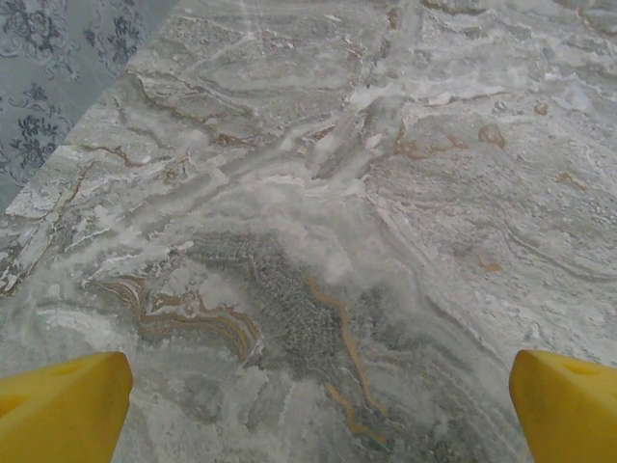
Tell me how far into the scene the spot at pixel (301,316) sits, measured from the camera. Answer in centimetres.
16.0 cm.
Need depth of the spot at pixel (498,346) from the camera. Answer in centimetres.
Somewhere near 14.7 cm.
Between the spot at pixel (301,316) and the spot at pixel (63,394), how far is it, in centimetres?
I'd say 9.8 cm.
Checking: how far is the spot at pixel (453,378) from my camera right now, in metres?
Around 0.143 m.
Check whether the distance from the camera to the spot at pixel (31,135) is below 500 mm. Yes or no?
yes
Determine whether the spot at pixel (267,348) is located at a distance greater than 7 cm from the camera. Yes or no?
yes
